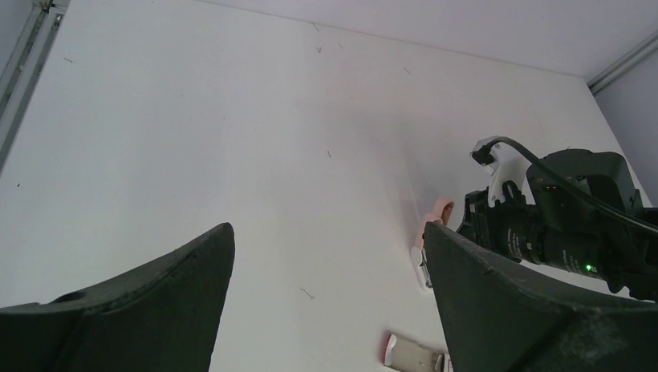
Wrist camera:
quick q: the surface at <385, 266> farther from cam than the surface at <597, 204>?
A: Yes
B: No
A: Yes
I'd like the distance from the camera to the surface at <283, 160>.
A: 1406 mm
B: 510 mm
C: 715 mm
D: 1003 mm
B: 510 mm
which of the surface at <498, 191> and the surface at <505, 129> does the camera see from farther away
A: the surface at <498, 191>
B: the surface at <505, 129>
B: the surface at <505, 129>
Kindly provide the distance between the surface at <283, 160> and the surface at <385, 266>.
A: 210 mm
B: 434 mm
C: 146 mm
D: 302 mm
A: 210 mm
quick q: the surface at <175, 271> under 60 mm from the cam?
A: No
B: Yes
A: No
